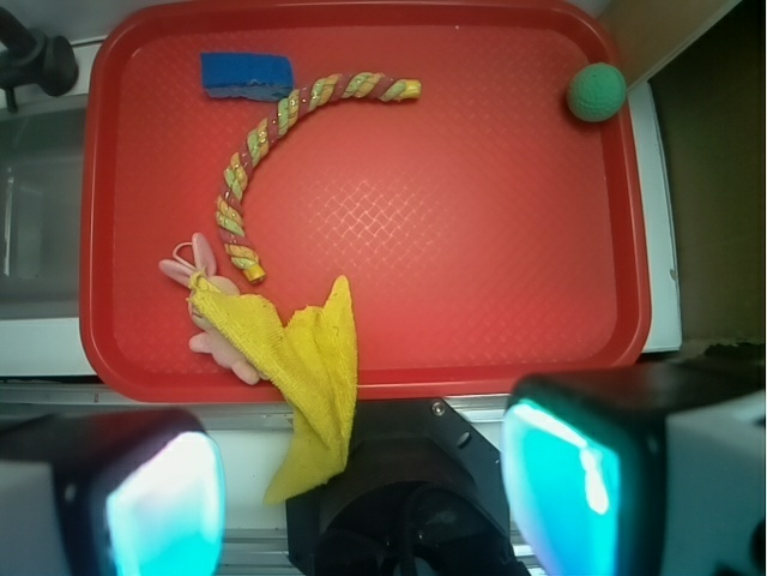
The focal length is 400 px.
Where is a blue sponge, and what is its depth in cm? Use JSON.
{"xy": [246, 76], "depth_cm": 28.1}
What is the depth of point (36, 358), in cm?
29.2
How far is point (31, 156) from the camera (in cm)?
30.0
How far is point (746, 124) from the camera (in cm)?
22.2
